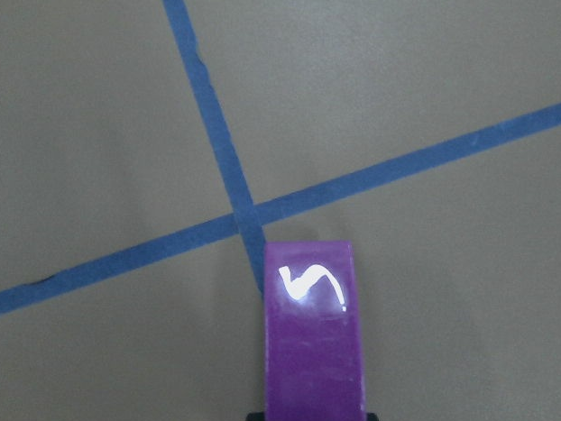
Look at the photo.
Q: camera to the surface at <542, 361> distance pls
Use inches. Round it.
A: 7 inches
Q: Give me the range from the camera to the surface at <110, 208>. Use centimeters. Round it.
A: 19 centimeters
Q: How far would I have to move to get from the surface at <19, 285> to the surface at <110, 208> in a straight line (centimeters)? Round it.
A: 5 centimeters
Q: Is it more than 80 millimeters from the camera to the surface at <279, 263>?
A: yes
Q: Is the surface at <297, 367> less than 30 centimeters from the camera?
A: yes
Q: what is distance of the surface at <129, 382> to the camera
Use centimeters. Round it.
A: 18 centimeters
